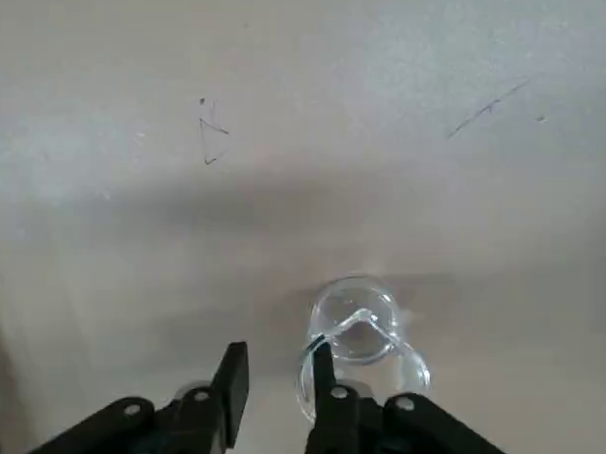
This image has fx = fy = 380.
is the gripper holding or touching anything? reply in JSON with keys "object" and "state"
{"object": "clear cup-like container", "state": "right finger overlaps its rim, seems to be inside or touching it; not clearly gripped, fingers are open"}
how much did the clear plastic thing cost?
can't tell from the photo
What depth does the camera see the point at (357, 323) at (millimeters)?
202mm
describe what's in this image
A black two-finger gripper reaches in from the bottom edge over a pale, scuffed surface with a few pen marks, with a clear cup-like object at its right finger.
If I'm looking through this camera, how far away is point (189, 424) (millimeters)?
94mm
